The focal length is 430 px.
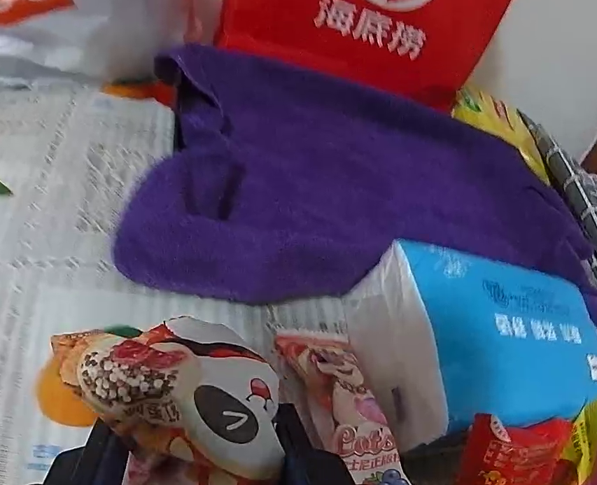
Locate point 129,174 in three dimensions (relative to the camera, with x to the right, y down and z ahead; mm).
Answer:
(-96, -42, 236)

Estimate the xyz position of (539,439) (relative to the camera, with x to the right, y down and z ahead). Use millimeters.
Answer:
(102, 71, 140)

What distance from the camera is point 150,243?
0.180 metres

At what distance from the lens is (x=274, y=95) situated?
33.5cm

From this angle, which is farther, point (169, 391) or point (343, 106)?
point (343, 106)

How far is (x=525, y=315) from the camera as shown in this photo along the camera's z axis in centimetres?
18.4

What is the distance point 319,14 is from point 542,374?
294 mm

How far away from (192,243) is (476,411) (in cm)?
13.3

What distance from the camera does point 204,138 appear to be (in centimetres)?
22.9

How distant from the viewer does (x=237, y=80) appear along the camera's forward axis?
323mm

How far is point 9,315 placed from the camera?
6.05 inches

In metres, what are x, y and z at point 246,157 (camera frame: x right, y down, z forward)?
(-0.033, -0.056, 0.278)

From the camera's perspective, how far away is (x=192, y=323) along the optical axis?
0.388ft

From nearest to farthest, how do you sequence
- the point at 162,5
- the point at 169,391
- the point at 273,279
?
the point at 169,391 → the point at 273,279 → the point at 162,5

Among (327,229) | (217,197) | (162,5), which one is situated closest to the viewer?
(217,197)

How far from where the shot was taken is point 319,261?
198 millimetres

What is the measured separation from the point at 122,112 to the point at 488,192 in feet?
1.046

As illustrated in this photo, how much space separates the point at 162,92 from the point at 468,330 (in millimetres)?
274

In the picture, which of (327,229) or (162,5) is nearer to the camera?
(327,229)

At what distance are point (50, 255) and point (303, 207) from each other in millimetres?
147

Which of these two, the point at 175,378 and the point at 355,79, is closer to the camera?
the point at 175,378

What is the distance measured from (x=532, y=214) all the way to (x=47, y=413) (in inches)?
15.57

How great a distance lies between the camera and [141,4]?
26.0cm
